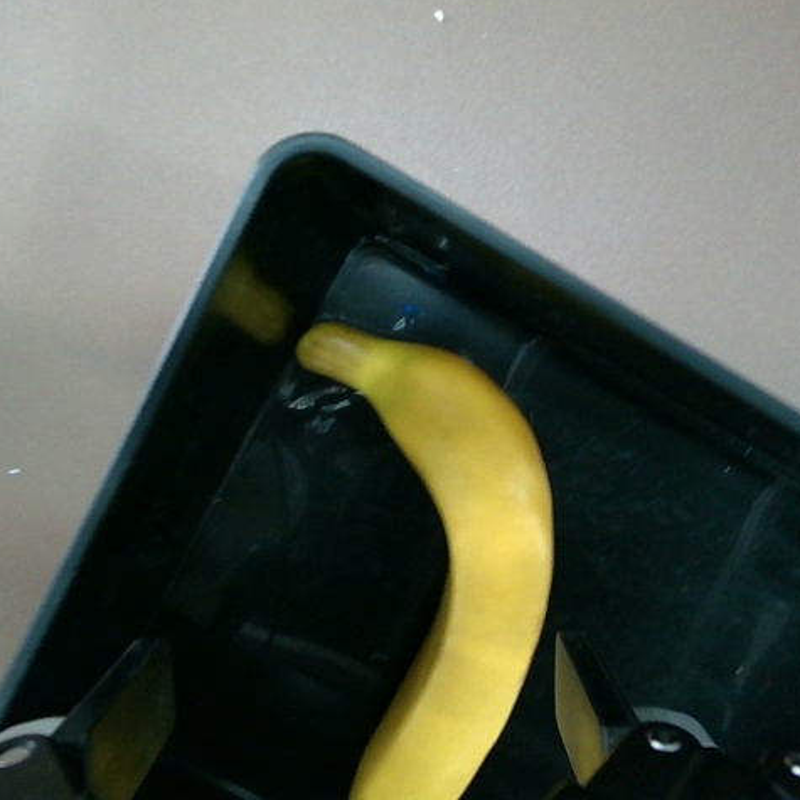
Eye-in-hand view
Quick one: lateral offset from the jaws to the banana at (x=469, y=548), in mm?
29 mm right
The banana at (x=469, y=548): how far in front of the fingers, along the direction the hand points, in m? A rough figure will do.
0.04 m
